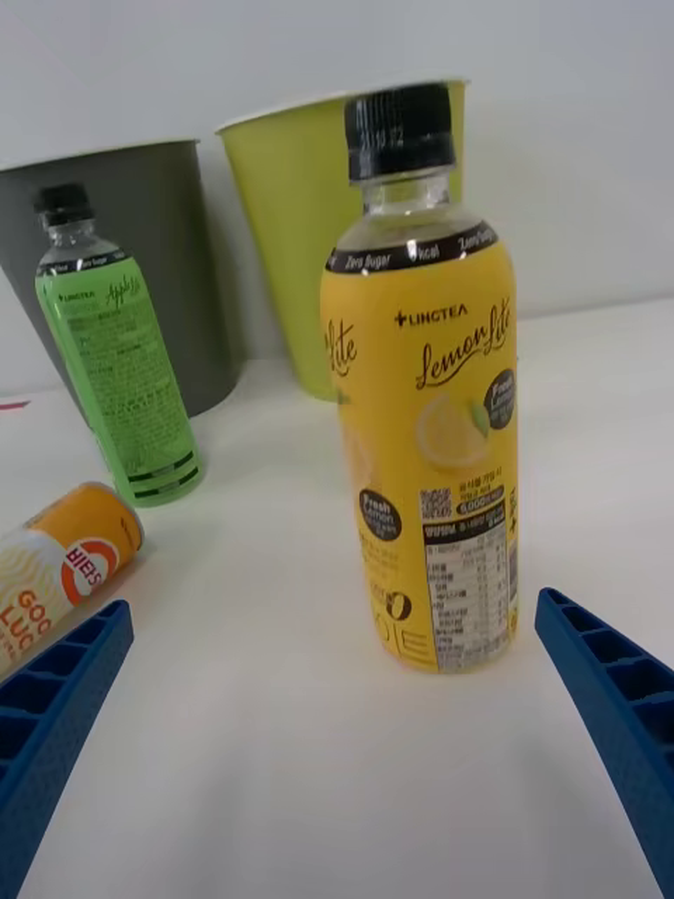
<question>To make the green-labelled bottle at 118,368 bump the upright yellow-labelled bottle at 420,408 by a sideways shove, should the shove go leftward or rightward, as the camera sees it?</question>
<answer>rightward</answer>
<question>If the upright yellow-labelled bottle at 420,408 stays put and the green-labelled bottle at 118,368 is nudged sideways toward it, is the green-labelled bottle at 118,368 nudged right or left?</question>
<answer>right</answer>
<question>If air were blown at the gray bin at 186,281 from the photo's middle outward, which way would the gray bin at 186,281 be pushed, left or right?</question>
<answer>left</answer>
